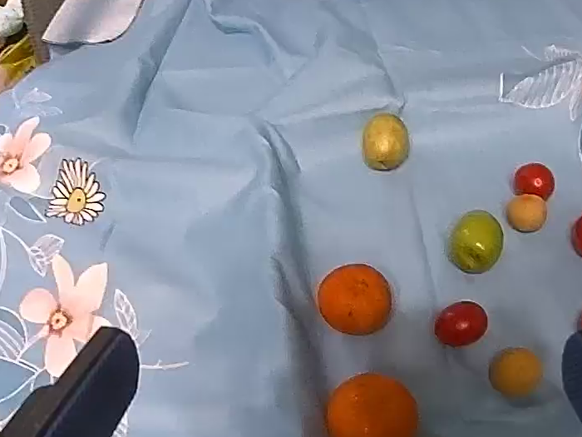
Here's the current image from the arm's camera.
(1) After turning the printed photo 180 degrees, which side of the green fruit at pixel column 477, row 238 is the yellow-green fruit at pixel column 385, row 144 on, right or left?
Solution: right
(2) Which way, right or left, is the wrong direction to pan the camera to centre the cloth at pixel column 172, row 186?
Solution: right
